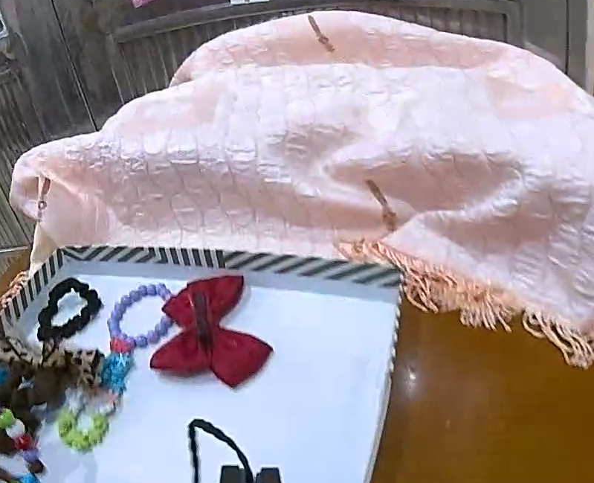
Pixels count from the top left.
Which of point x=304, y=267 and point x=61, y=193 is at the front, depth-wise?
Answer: point x=304, y=267
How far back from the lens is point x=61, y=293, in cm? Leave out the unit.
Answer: 38.5
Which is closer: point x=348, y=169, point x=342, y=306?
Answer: point x=342, y=306
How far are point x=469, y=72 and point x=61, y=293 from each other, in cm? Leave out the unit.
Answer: 46.1
